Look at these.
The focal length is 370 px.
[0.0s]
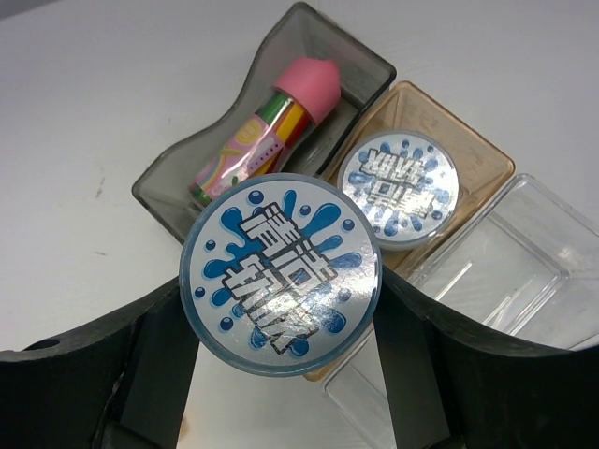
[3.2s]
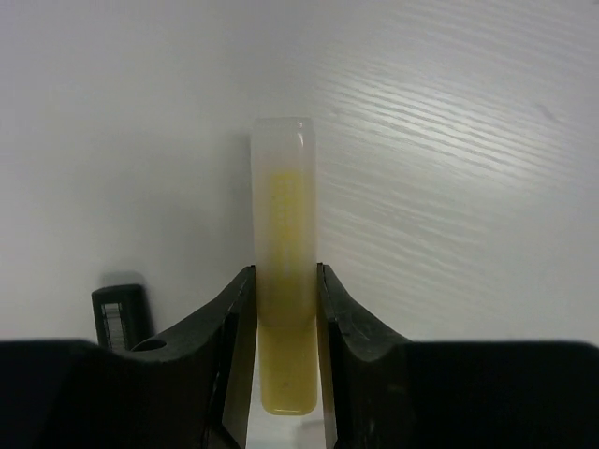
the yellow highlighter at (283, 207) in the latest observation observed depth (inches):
5.5
